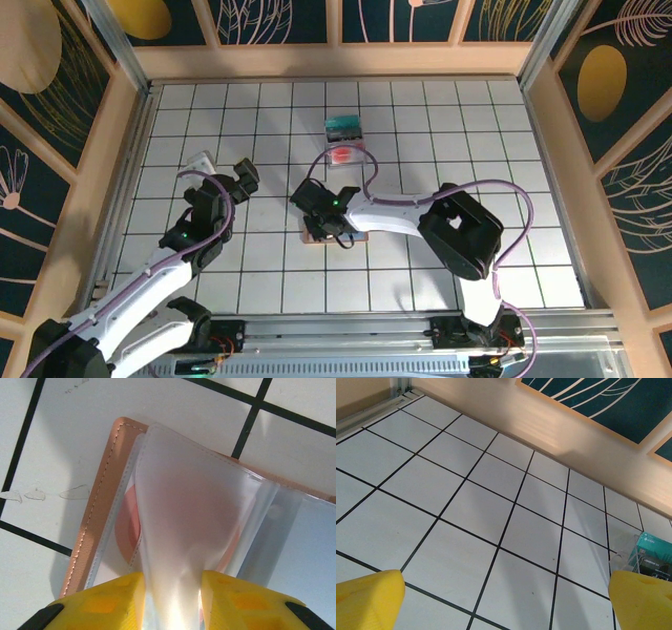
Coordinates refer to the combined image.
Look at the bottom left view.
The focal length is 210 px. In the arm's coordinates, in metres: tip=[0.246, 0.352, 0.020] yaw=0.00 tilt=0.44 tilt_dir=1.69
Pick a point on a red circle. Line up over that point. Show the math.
Red circle: pixel (125, 530)
Going straight down, the gripper lands at: (172, 577)
Error right in the picture: about -0.022 m
Error up in the picture: about 0.023 m
Picture right, in the arm's axes = (cos(yaw), sin(yaw)) = (cos(0.00), sin(0.00)) = (1.000, 0.000)
Picture up, in the arm's axes = (-sin(yaw), cos(yaw)) = (0.000, 1.000)
Move = error right * picture right + error up * picture up = -0.022 * (1.000, 0.000) + 0.023 * (0.000, 1.000) = (-0.022, 0.023) m
Goal = tip + move = (0.246, 0.352) + (-0.022, 0.023) = (0.224, 0.375) m
Distance to move = sqrt((-0.022)^2 + 0.023^2) = 0.032 m
Lined up already (within 0.02 m)? 0.032 >= 0.02, so no
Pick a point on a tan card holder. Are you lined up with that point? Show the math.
Tan card holder: pixel (97, 499)
Going straight down, the gripper lands at: (172, 577)
Error right in the picture: about -0.035 m
Error up in the picture: about 0.038 m
Picture right, in the arm's axes = (cos(yaw), sin(yaw)) = (cos(0.00), sin(0.00)) = (1.000, 0.000)
Picture up, in the arm's axes = (-sin(yaw), cos(yaw)) = (0.000, 1.000)
Move = error right * picture right + error up * picture up = -0.035 * (1.000, 0.000) + 0.038 * (0.000, 1.000) = (-0.035, 0.038) m
Goal = tip + move = (0.246, 0.352) + (-0.035, 0.038) = (0.211, 0.390) m
Distance to move = sqrt((-0.035)^2 + 0.038^2) = 0.052 m
Lined up (within 0.02 m)? 0.052 >= 0.02, so no
